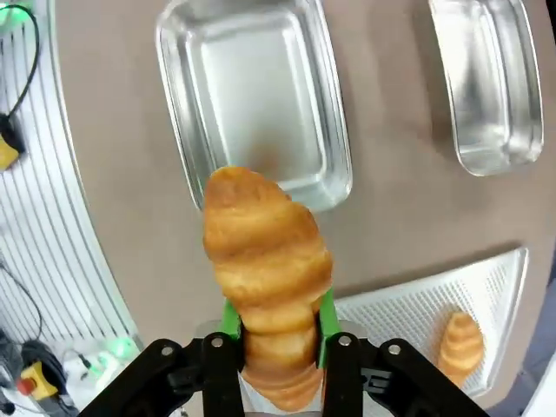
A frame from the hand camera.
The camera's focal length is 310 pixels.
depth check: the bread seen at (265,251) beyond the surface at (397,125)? nope
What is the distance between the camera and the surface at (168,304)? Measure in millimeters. 334 mm.
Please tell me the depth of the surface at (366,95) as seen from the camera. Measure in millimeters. It's 274 mm away.
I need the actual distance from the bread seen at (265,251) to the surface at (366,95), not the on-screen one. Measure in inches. I'd say 8.8 in.
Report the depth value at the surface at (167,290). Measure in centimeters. I'd estimate 32.8 cm.
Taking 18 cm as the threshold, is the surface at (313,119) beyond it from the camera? yep
